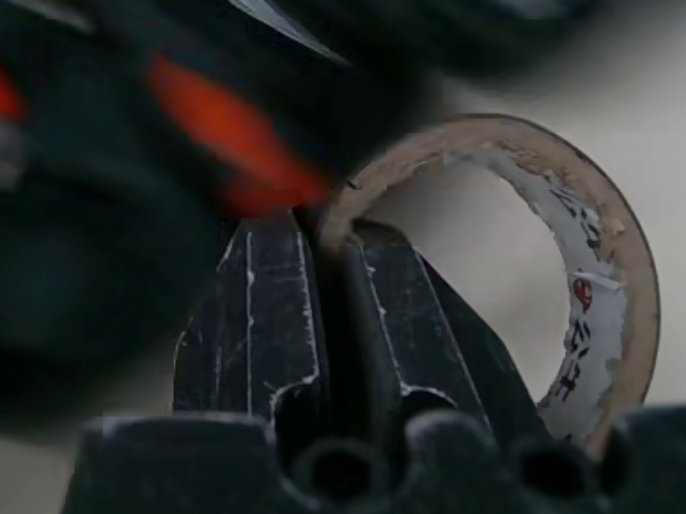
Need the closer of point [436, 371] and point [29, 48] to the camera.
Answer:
point [436, 371]
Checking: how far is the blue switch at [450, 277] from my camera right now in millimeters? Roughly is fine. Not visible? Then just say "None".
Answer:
None
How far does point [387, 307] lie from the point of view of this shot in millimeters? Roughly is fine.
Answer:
74
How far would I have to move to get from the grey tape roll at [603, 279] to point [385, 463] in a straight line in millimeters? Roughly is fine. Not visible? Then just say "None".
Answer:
44
